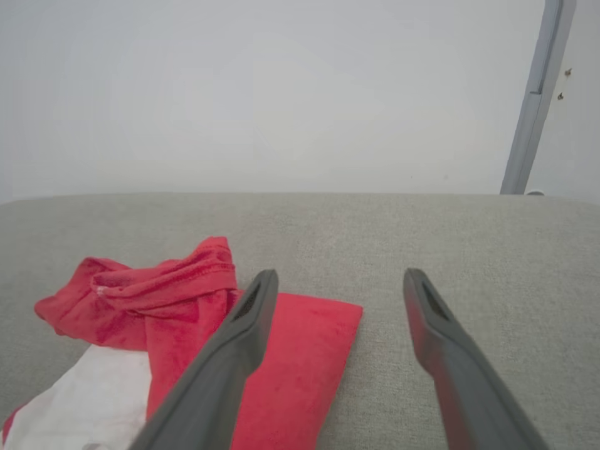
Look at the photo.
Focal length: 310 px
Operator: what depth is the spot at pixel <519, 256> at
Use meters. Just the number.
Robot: 0.285
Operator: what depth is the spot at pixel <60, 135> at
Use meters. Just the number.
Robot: 0.722
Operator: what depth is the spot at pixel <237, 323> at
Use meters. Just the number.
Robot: 0.085
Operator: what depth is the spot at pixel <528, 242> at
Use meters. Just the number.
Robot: 0.303
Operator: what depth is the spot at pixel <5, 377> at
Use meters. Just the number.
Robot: 0.261
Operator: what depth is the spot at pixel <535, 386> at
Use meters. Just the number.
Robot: 0.188
